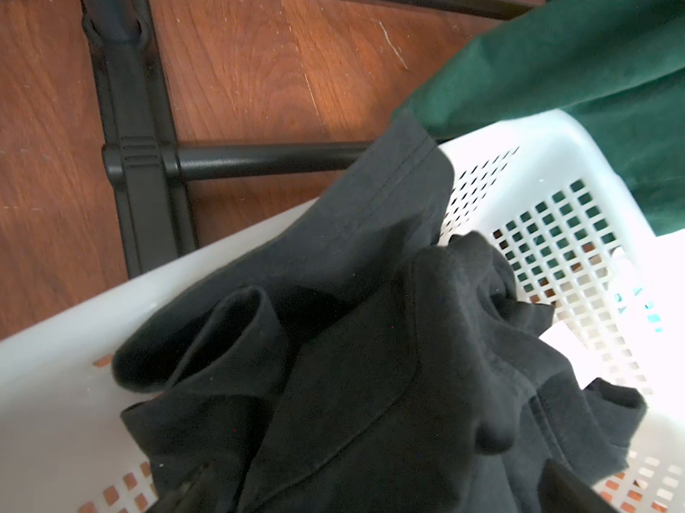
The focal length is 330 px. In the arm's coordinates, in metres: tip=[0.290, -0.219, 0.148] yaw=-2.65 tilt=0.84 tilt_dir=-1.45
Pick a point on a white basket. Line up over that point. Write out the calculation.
White basket: at (36, 481)
Where the gripper would land: (304, 429)
Gap right in the image ≈ -0.099 m
Gap up in the image ≈ -0.004 m
Image right, in the arm's axes = (cos(yaw), sin(yaw)) = (cos(-2.65), sin(-2.65)) = (-0.882, -0.472)
Image up, in the arm's axes = (-sin(yaw), cos(yaw)) = (0.472, -0.882)
Move = gap right * image right + gap up * image up = -0.099 * (-0.882, -0.472) + (-0.004) * (0.472, -0.882) = (0.085, 0.050) m
New position = tip + move = (0.290, -0.219) + (0.085, 0.050) = (0.375, -0.169) m
Length of the move = sqrt(0.085^2 + 0.050^2) = 0.099 m
Lined up before moving (within 0.02 m)? 0.099 >= 0.02, so no
